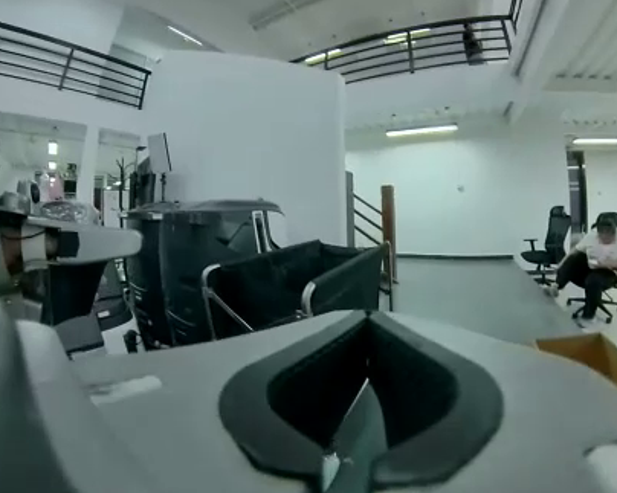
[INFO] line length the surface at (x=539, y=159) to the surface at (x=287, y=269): 4.13 m.
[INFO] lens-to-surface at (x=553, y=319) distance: 1.25 m.
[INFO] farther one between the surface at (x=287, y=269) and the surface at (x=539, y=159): The surface at (x=539, y=159).
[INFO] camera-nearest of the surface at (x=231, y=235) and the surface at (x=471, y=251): The surface at (x=231, y=235).
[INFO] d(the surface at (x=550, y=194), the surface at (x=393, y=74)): 3.26 m.
